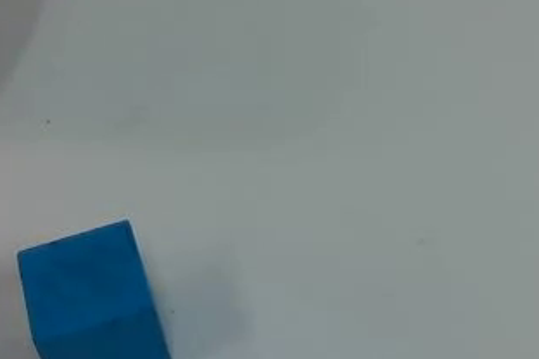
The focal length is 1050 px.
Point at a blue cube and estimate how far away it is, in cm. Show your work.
Pixel: (95, 308)
Edges: (30, 331), (151, 294)
Size in pixels = sqrt((151 - 30)**2 + (331 - 294)**2) = 127 px
Real size ~ 4.8 cm
Depth = focal length * real size / size in pixels = 1050 * 4.8 / 127 = 39.7 cm
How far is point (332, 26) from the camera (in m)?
0.59
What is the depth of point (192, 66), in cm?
57.9
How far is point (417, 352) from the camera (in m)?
0.45
